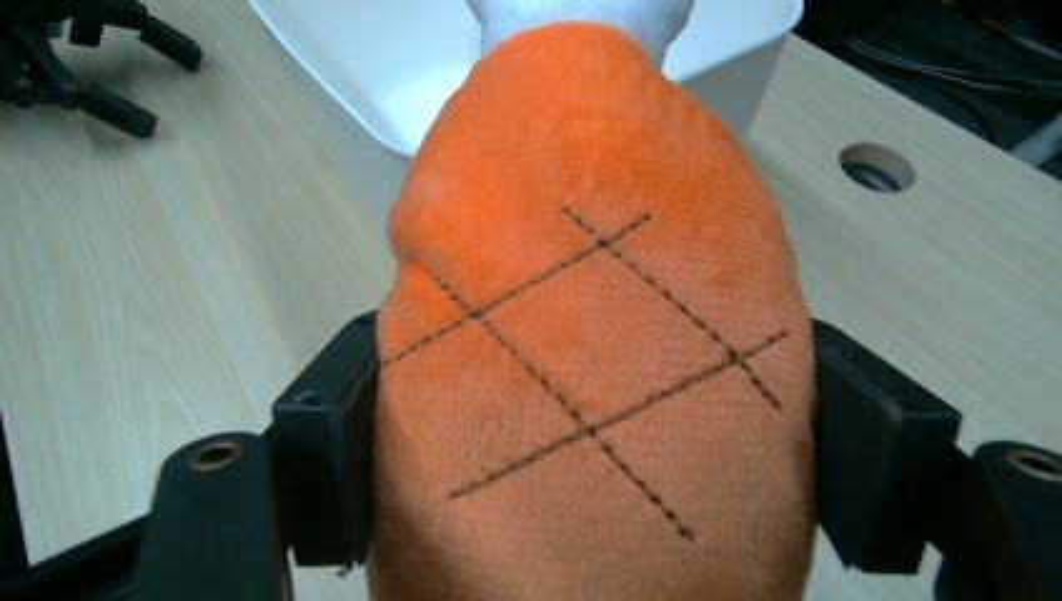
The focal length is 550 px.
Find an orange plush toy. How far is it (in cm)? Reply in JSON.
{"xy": [594, 404], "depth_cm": 6.7}
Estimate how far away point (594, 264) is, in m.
0.072
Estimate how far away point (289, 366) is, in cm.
29.3
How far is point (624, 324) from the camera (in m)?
0.069
